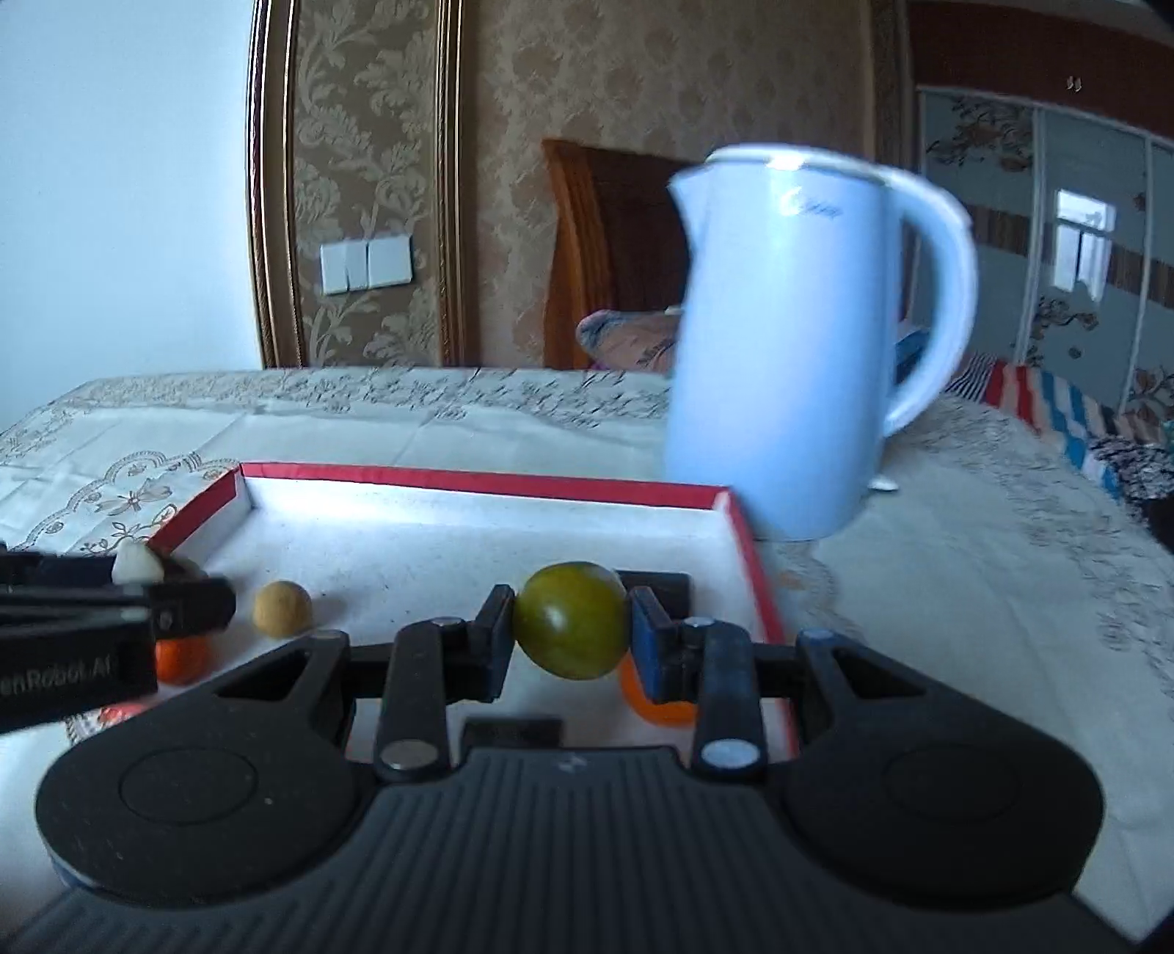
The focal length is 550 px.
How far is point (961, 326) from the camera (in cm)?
27.9
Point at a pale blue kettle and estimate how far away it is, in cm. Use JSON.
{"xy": [784, 402], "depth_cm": 29.6}
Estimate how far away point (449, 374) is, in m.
0.590
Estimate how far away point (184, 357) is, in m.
0.810
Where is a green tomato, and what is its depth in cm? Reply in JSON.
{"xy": [569, 610], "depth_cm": 12.6}
